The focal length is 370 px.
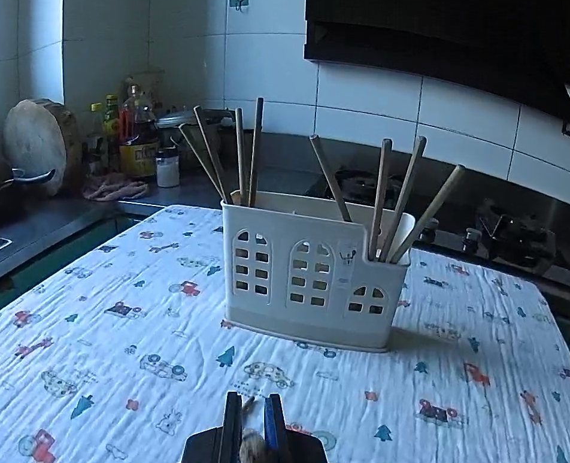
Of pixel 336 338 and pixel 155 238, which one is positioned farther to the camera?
pixel 155 238

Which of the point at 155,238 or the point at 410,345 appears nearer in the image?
the point at 410,345

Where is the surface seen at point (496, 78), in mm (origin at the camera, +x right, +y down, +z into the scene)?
(628, -490, 910)

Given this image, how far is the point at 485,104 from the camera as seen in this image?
3.272 feet

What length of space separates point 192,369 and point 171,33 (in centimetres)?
130.0

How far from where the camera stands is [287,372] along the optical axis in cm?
34.4

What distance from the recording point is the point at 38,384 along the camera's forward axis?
288 millimetres

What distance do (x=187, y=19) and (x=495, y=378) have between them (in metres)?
1.394

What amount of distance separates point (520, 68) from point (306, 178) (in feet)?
2.565

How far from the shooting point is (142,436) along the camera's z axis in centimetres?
25.4

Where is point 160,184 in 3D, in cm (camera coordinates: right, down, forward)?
(-33.9, -13.9, 98.4)

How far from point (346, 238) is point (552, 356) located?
36.2 centimetres

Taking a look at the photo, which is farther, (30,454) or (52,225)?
(52,225)

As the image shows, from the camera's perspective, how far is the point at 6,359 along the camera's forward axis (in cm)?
31.1

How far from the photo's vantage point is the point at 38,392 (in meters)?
0.279

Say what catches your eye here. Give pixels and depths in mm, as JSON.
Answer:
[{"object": "white utensil holder", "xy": [309, 279], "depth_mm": 367}]

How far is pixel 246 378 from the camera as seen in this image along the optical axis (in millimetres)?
332

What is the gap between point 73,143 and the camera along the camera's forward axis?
83.2 centimetres
